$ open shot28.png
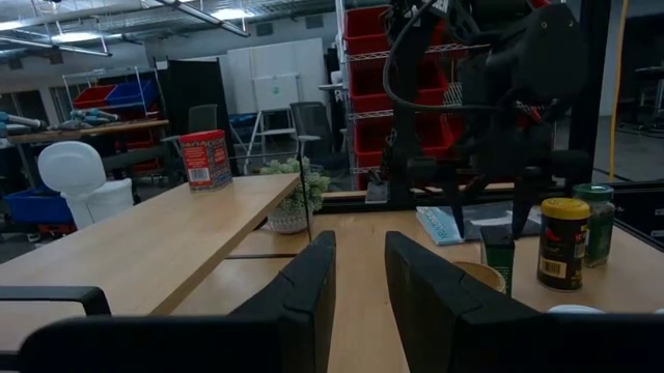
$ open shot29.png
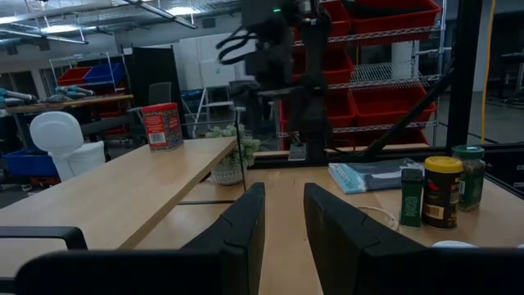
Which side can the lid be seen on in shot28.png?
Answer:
Right
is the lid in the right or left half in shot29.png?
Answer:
Right
